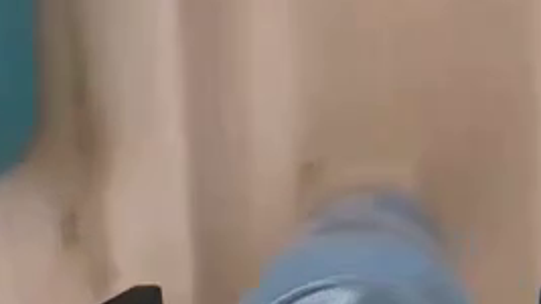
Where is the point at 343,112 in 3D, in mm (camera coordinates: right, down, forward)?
(29, -15, 262)

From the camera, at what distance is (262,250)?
0.890ft

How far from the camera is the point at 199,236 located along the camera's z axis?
276mm

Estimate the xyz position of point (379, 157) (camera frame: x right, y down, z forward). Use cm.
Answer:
(4.4, 0.2, 26.1)

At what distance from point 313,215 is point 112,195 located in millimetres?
86

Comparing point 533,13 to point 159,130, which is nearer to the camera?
point 533,13

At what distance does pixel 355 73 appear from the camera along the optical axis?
10.24 inches

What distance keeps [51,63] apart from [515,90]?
188 millimetres

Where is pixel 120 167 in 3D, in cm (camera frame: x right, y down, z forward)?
(-6.3, 0.7, 28.0)

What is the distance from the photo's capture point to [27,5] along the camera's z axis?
26.5 centimetres

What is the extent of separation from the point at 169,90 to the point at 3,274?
0.370 ft

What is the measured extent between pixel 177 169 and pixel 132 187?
0.84 inches

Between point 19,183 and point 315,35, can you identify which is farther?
point 19,183

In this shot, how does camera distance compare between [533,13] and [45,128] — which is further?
[45,128]

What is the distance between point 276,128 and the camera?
0.267 m

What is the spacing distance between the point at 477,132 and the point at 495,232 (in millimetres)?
40

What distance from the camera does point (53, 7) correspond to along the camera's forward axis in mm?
279

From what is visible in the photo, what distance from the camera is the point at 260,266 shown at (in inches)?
10.71

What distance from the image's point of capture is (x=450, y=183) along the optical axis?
257 millimetres

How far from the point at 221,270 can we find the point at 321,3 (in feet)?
0.381

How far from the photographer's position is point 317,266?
6.12 inches
